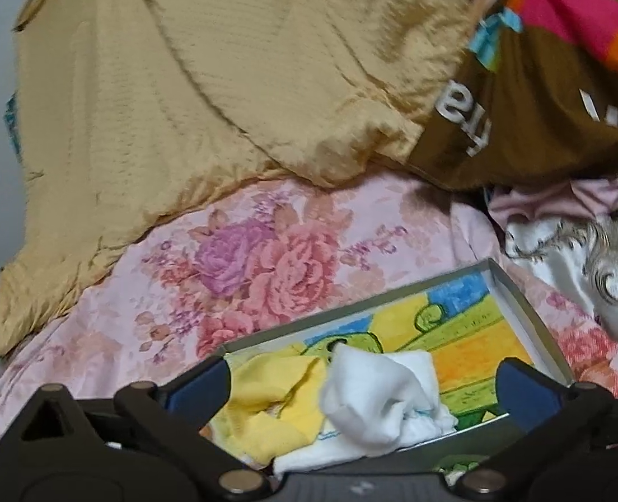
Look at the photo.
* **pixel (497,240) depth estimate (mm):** 473
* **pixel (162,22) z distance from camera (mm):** 818
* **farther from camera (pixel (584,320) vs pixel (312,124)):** pixel (312,124)
